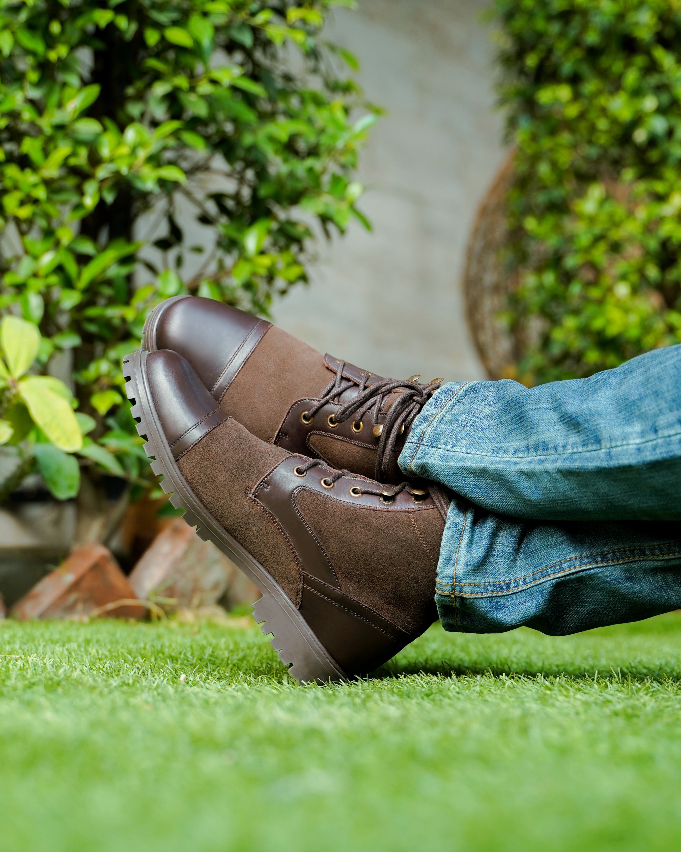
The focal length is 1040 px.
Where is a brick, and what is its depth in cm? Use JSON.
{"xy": [81, 590], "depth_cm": 116.3}
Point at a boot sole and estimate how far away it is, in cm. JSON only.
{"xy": [207, 527], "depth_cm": 76.5}
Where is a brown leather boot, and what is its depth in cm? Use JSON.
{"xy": [294, 526], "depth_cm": 75.5}
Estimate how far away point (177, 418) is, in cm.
77.6
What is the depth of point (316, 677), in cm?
73.6
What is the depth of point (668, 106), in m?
1.601
